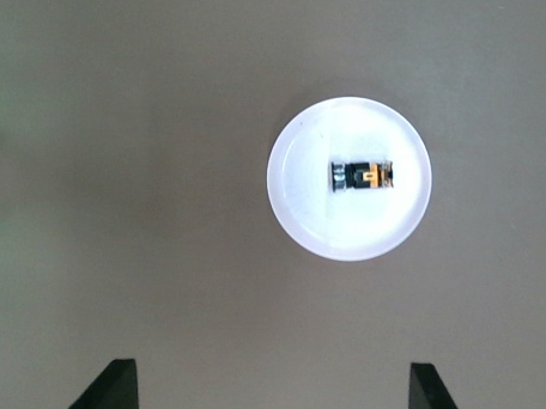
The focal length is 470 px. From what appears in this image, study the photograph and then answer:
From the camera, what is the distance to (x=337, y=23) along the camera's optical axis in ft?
1.68

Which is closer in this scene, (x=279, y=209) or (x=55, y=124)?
(x=279, y=209)

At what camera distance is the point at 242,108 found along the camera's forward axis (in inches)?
21.44

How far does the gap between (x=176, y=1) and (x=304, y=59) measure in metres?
0.16

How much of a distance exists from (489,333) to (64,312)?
53.8 centimetres

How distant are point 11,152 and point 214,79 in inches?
11.13

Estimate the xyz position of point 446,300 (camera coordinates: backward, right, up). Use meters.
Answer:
(-0.530, 0.204, -0.113)

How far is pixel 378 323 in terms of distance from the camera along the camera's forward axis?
55.0 cm

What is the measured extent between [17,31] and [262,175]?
0.35 meters

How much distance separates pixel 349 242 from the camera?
53.3cm

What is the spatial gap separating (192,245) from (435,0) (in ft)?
1.30

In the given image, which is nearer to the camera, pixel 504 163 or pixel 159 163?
pixel 504 163

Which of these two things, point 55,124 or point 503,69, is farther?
point 55,124

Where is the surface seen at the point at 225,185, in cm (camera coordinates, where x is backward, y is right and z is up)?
(-56.1, -5.5, 2.2)

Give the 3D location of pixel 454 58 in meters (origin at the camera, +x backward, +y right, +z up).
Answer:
(-0.491, 0.198, 0.160)

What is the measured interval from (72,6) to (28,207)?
0.840ft

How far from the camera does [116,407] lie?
0.453ft

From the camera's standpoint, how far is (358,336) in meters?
0.56

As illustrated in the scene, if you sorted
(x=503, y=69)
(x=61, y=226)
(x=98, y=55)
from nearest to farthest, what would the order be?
(x=503, y=69), (x=98, y=55), (x=61, y=226)

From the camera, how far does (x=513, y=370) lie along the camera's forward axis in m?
0.53

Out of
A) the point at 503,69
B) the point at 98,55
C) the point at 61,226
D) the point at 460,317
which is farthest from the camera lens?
the point at 61,226

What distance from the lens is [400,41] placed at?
0.50m

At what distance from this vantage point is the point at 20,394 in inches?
25.97
